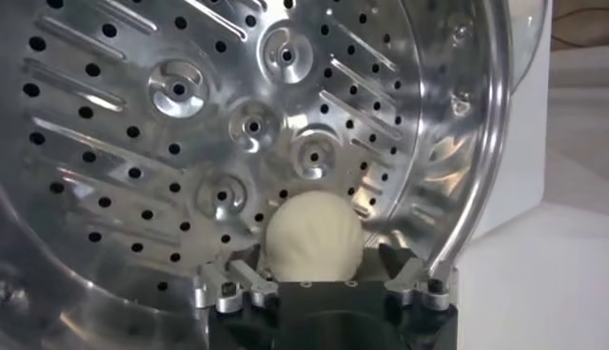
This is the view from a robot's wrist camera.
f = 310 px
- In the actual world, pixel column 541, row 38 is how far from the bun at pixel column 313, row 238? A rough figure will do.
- 55 centimetres
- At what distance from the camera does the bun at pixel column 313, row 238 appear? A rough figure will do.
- 22 centimetres
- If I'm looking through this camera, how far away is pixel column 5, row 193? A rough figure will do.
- 17 centimetres
